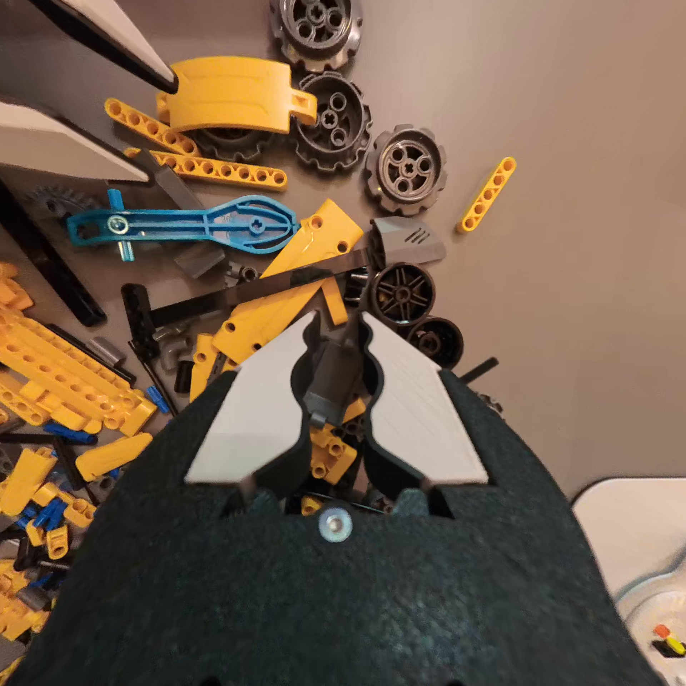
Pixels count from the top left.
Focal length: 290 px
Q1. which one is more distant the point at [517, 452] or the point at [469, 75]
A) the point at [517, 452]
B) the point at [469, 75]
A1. B

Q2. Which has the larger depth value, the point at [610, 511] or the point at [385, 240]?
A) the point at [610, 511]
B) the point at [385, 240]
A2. A

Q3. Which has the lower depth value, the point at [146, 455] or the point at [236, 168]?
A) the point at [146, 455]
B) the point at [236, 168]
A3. A

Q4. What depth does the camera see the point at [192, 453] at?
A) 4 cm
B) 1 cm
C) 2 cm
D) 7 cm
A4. D

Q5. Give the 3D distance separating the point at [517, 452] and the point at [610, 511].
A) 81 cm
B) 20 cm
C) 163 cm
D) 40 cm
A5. B

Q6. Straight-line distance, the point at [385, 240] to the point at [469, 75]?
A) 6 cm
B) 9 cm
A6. B

